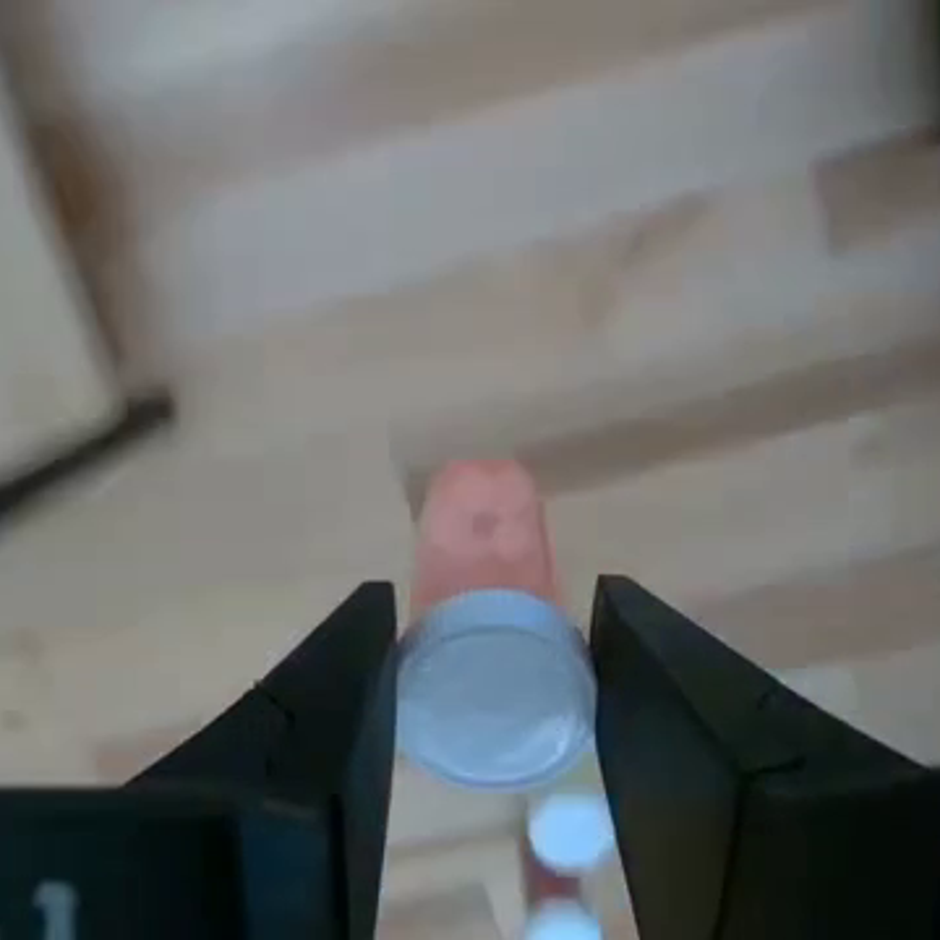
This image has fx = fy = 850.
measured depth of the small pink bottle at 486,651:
3.7 in
